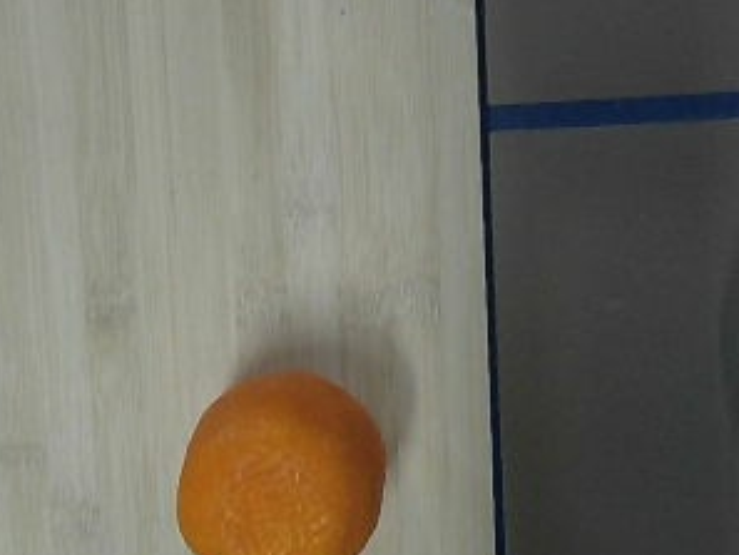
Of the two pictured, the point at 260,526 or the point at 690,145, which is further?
the point at 690,145

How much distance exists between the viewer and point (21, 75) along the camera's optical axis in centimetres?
42.5

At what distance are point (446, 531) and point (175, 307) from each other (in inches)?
5.28

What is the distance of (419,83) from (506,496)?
6.44 inches

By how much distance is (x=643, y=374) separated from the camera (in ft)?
1.45

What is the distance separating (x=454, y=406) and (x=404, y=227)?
0.07 meters

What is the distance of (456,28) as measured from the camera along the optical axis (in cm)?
41.6

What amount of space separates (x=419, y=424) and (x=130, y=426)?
111 millimetres

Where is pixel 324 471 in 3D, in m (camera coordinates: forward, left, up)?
(0.378, 0.015, -0.063)

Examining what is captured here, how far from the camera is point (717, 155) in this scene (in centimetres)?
42.8

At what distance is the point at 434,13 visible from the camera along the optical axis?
0.41m

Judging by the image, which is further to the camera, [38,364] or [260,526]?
[38,364]

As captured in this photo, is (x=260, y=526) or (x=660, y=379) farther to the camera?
(x=660, y=379)

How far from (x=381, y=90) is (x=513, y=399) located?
0.13 m

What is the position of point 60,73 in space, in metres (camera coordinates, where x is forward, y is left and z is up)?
(0.424, 0.113, 0.075)

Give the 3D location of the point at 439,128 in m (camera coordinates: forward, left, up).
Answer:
(0.423, -0.026, 0.055)

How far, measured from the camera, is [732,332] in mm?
438

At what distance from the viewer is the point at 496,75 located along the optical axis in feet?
1.40

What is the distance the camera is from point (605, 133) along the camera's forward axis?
428 mm

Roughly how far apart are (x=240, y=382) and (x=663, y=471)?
16.7 cm

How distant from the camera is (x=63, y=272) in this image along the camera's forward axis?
43.8 centimetres
